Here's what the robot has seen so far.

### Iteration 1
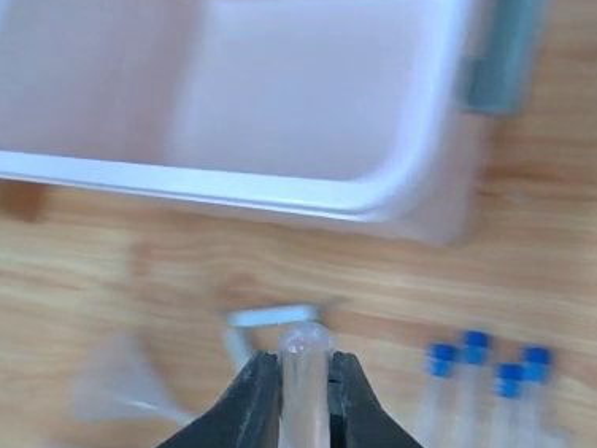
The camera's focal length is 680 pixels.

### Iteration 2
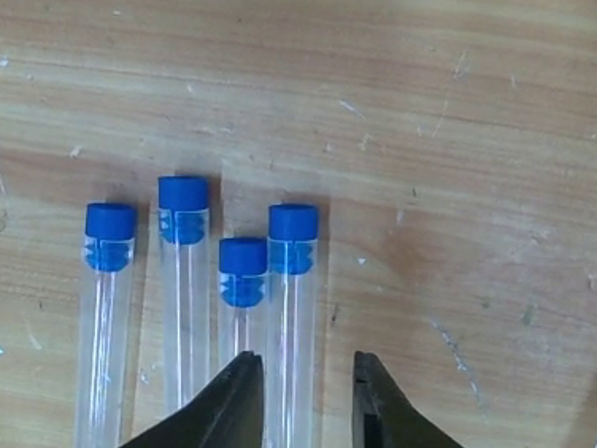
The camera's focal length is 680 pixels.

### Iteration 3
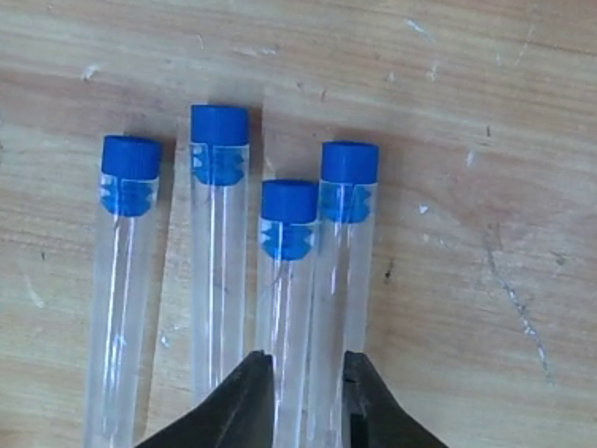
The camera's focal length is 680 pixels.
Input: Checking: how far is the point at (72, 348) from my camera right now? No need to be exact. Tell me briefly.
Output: That's 18 cm.
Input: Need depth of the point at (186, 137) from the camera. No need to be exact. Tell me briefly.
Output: About 16 cm from the camera.
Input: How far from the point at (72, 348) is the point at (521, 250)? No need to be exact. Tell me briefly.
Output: Approximately 12 cm.
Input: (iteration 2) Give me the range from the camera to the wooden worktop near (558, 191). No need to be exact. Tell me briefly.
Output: It's about 17 cm away.
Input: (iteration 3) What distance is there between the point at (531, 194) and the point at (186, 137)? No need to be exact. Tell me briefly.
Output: They're about 8 cm apart.
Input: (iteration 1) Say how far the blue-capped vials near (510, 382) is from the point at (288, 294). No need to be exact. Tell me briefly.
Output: The distance is about 15 cm.
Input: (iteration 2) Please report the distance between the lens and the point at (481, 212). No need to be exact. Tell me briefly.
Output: It's about 18 cm away.
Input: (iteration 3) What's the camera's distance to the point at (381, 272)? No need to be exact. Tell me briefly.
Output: It's roughly 16 cm from the lens.
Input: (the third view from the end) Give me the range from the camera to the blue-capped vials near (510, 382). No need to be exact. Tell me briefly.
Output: The camera is 34 cm from the blue-capped vials near (510, 382).
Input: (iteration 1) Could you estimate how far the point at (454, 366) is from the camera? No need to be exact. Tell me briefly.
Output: Somewhere near 36 cm.
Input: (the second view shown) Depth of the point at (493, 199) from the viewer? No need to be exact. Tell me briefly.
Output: About 18 cm.
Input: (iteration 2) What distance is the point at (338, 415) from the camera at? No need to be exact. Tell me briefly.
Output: I'd estimate 19 cm.
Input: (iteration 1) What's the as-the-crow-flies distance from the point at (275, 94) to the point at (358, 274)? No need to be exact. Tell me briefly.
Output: Roughly 15 cm.
